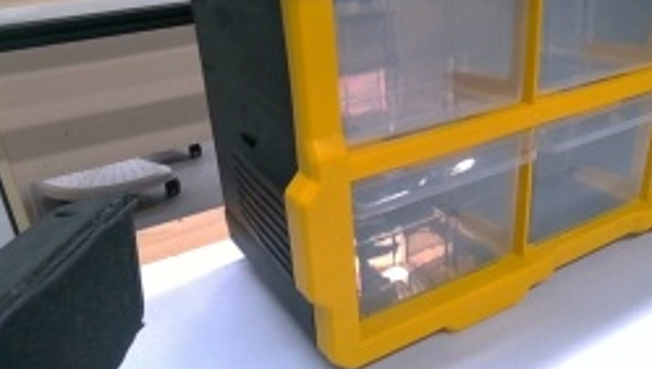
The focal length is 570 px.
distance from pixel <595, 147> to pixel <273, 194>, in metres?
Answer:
0.208 meters
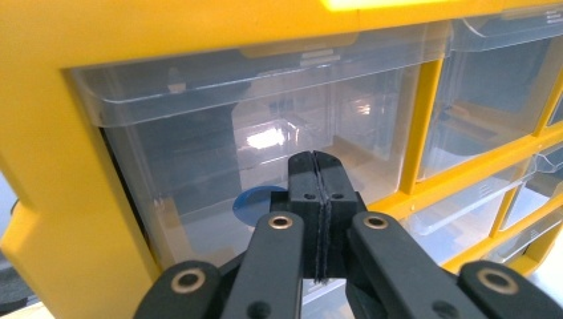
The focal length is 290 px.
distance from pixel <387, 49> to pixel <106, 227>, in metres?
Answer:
0.095 meters
